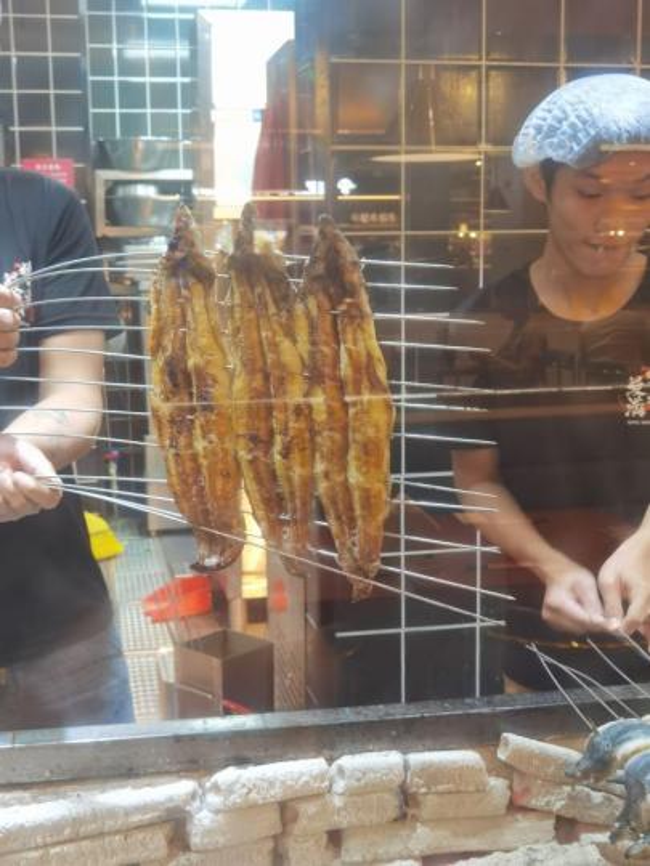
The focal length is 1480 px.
real length of the eel fillet at 360,406	0.35 meters
depth at the metal skewer at 272,549	1.41 meters
